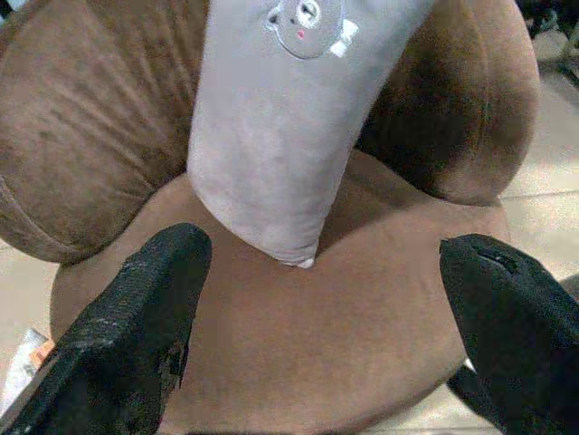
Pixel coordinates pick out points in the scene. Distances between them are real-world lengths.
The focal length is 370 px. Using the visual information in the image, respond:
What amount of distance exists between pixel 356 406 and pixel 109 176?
1.812 ft

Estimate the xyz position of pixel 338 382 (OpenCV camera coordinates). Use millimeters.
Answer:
(59, 211, 468)

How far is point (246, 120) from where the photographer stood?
42.8cm

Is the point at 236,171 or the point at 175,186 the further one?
the point at 175,186

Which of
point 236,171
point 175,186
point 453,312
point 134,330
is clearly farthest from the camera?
point 175,186

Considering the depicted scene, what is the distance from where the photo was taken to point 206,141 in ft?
1.593

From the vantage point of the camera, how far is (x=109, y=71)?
0.606 metres

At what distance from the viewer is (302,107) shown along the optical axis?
0.382 meters

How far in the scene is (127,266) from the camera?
0.241 feet

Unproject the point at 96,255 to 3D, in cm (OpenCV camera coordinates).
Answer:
(-35.8, 6.9, 67.0)

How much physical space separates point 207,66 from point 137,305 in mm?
427

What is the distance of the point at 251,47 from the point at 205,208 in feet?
1.162

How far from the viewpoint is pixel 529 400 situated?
0.233 ft

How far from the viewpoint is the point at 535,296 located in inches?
2.70

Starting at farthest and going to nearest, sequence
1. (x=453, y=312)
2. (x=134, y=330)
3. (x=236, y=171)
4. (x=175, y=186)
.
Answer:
(x=175, y=186)
(x=236, y=171)
(x=453, y=312)
(x=134, y=330)

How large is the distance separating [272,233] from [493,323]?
0.440 m

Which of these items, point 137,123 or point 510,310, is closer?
point 510,310

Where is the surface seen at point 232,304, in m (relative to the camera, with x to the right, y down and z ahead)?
(-0.089, 0.129, 0.543)

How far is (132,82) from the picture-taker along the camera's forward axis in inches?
24.99

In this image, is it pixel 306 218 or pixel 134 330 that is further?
pixel 306 218

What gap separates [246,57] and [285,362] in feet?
1.230

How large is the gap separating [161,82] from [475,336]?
68.7 cm

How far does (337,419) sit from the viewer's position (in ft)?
1.505
